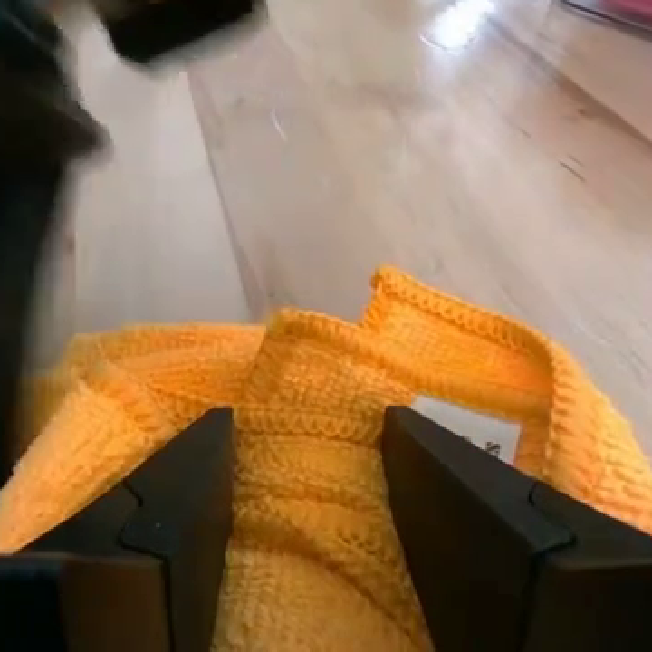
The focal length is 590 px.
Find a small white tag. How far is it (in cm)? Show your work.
Location: (493, 433)
Opposite edges: (428, 417), (515, 444)
Apparent span = √((515 − 428)² + (444 − 417)²) = 91 px
Physical span ≈ 1.5 cm
Depth = focal length × physical span / apparent span = 590 × 1.5 / 91 = 9.7 cm
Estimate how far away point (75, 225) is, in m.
0.142
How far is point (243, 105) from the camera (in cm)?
16.7
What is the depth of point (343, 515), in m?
0.096
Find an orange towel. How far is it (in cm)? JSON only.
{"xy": [308, 373], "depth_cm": 11.2}
